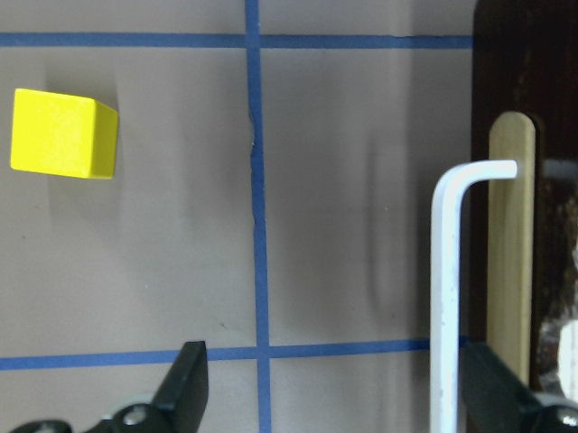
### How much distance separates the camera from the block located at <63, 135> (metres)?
Its depth is about 0.265 metres.

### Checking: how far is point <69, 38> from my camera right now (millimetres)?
About 304 millimetres.

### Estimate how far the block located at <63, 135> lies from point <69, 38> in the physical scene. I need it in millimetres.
~89 millimetres

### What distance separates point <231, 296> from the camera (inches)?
13.3 inches.

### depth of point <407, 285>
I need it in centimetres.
Roughly 34.8 centimetres.

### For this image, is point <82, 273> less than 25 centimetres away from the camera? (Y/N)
N

